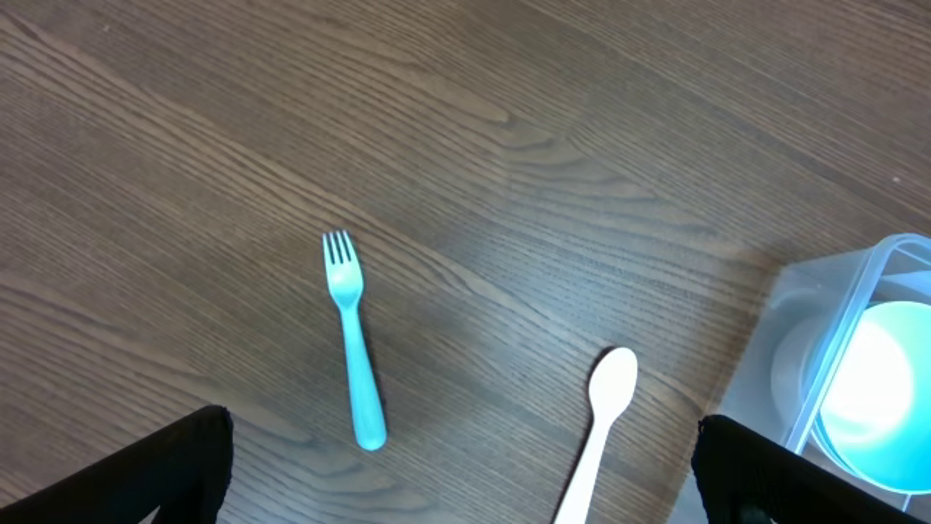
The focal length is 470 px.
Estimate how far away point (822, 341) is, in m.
0.279
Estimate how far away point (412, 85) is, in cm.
36.6
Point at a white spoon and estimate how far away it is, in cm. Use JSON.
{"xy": [613, 380], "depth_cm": 34.7}
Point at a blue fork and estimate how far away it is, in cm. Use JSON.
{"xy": [341, 261], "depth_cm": 34.5}
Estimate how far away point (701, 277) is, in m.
0.365
